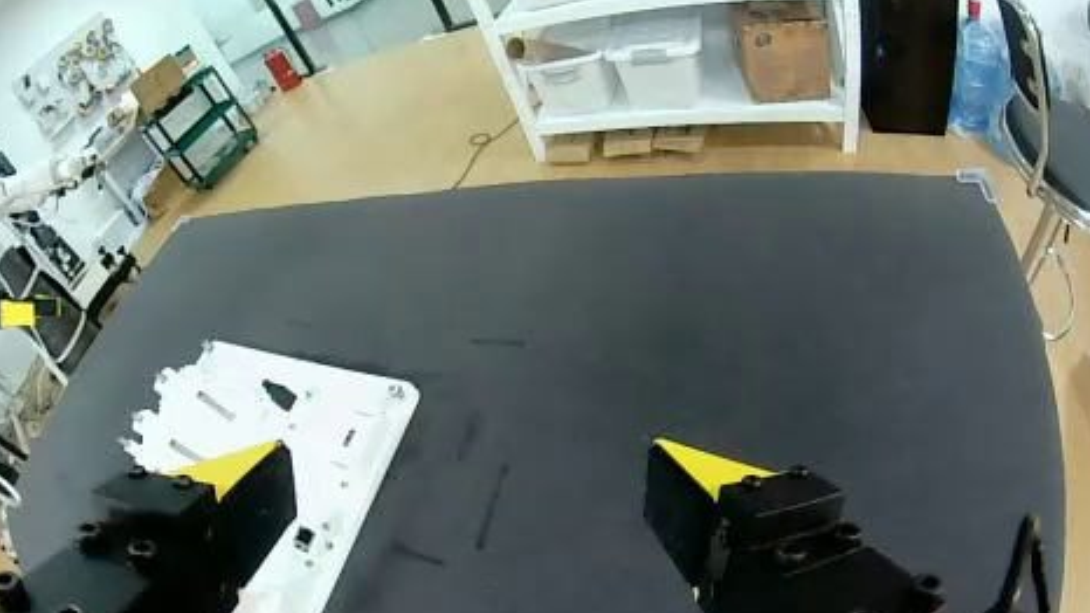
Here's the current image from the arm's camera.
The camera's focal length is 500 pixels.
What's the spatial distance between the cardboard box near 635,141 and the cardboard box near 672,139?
Roughly 12.7 centimetres.
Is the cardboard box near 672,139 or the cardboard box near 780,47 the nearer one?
The cardboard box near 780,47.
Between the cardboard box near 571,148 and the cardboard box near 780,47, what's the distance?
The distance is about 79.4 centimetres.
